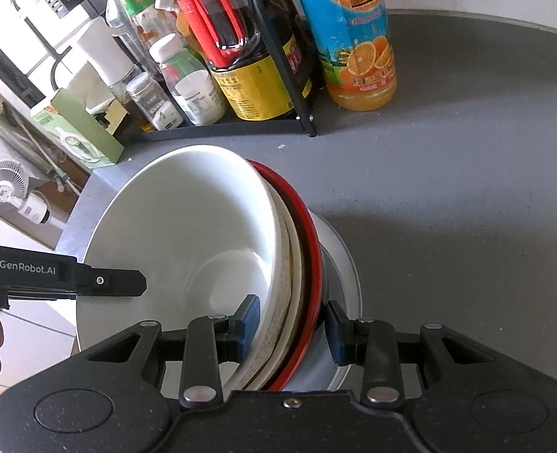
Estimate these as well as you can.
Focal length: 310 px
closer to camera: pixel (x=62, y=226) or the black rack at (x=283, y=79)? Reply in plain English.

The black rack at (x=283, y=79), it seems.

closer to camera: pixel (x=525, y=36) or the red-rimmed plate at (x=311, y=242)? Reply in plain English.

The red-rimmed plate at (x=311, y=242), it seems.

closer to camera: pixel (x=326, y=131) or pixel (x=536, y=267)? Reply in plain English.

Pixel (x=536, y=267), it seems.

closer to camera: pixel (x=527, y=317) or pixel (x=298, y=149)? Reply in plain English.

Pixel (x=527, y=317), it seems.

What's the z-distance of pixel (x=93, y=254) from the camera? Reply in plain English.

Roughly 6.8 inches from the viewpoint.

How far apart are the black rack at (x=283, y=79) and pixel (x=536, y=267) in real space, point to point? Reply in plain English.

That's roughly 11.3 inches.

